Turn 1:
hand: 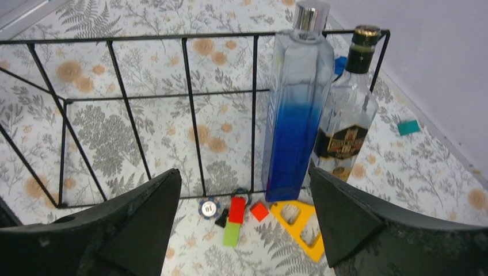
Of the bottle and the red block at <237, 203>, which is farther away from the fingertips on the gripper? the red block
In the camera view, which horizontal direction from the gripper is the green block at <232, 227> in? left
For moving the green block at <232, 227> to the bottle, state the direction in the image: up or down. up
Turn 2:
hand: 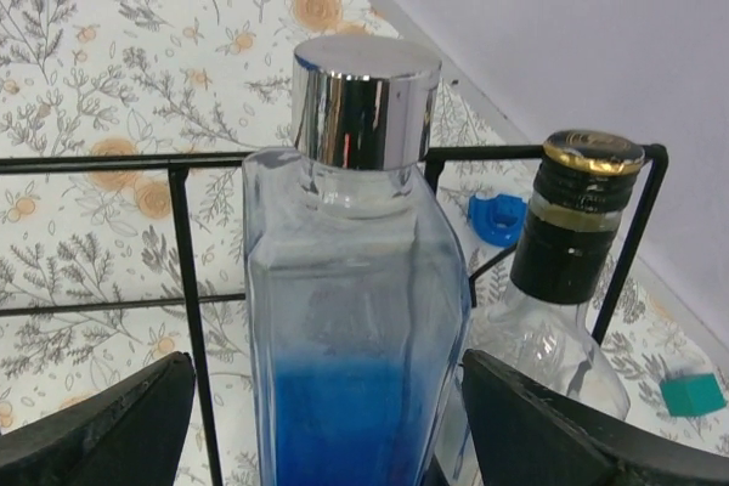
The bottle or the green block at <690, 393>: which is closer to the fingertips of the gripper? the bottle
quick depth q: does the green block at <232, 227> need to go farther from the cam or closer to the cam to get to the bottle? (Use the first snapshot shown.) closer
